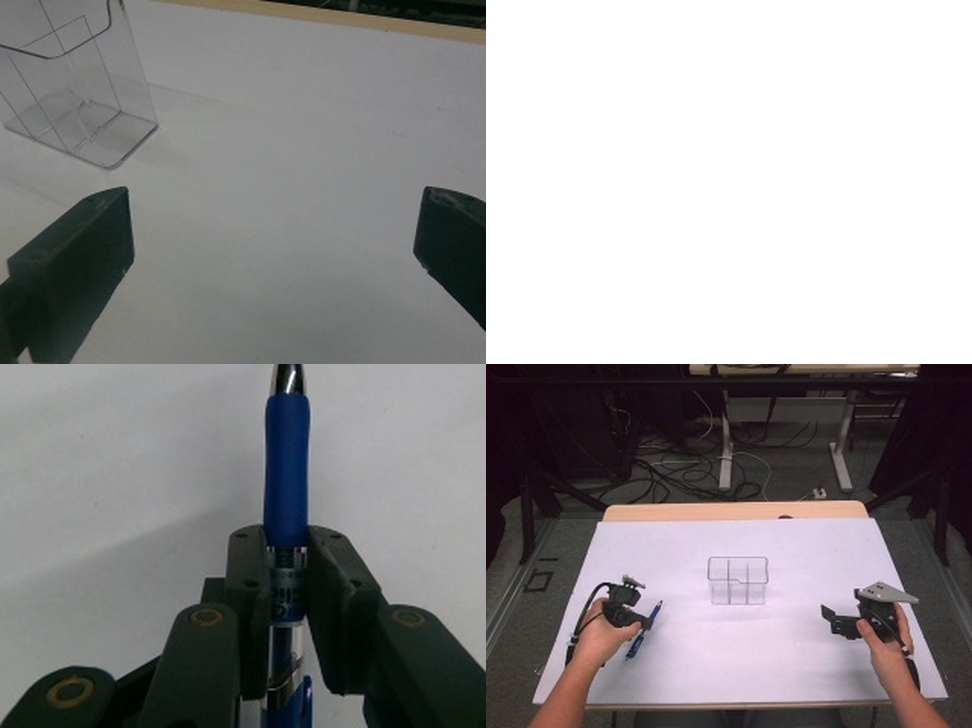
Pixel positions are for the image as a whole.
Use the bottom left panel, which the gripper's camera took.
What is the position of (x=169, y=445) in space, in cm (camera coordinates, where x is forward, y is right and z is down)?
(13.0, -2.4, -3.3)

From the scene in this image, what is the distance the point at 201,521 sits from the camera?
5.12 inches

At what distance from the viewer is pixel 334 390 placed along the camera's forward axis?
13.8 cm

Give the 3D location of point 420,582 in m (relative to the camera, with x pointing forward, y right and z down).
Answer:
(0.137, 0.064, 0.013)

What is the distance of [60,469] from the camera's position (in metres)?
0.126

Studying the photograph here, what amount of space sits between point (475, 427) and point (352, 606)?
11.2 centimetres

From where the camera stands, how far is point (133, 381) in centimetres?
13.0

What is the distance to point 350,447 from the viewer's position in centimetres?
13.7

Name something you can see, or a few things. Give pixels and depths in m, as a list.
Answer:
- blue pen [286,476]: 0.094 m

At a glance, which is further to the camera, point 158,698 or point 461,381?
point 461,381

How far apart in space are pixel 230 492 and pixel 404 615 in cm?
7.5

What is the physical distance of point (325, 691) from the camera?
0.130 meters

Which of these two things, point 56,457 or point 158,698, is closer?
point 158,698

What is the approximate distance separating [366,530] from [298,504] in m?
0.050

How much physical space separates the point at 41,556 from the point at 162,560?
3.7 centimetres

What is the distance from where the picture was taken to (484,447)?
144 millimetres

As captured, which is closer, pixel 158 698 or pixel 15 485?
pixel 158 698

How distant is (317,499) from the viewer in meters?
0.135
